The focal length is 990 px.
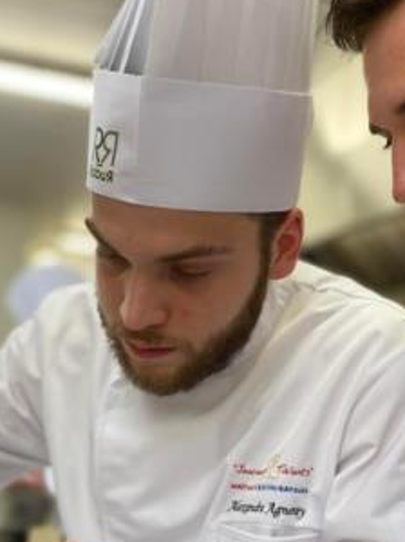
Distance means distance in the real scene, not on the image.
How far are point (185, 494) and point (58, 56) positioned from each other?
1283 mm

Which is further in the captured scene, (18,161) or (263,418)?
(18,161)

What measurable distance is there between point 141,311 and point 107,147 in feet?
0.56

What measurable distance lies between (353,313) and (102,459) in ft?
1.12

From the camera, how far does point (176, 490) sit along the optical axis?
1098 mm

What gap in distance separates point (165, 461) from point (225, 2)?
0.49m

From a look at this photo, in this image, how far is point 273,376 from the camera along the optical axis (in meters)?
1.12

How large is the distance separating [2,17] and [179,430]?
170 centimetres

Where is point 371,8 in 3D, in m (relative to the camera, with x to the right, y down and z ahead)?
(0.15, -0.23, 0.91)

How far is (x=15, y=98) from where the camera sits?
11.1 ft

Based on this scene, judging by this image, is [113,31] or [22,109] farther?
[22,109]

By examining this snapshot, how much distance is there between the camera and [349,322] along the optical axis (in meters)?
1.13

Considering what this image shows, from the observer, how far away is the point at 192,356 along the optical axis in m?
1.07

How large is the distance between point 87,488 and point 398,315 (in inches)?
16.8

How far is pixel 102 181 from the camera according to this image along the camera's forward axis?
1032 millimetres

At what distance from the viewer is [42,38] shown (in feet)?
7.27

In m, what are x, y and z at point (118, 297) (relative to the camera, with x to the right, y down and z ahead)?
(-0.09, 0.03, 1.05)

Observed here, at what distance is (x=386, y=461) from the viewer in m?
0.99

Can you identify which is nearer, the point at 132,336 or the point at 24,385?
the point at 132,336

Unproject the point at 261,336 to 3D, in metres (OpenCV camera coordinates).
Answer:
(0.07, 0.08, 1.15)

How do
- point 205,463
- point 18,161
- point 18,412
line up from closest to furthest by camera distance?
1. point 205,463
2. point 18,412
3. point 18,161

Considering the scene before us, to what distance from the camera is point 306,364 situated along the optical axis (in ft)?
3.65

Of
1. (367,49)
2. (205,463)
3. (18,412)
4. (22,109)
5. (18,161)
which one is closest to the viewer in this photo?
(367,49)
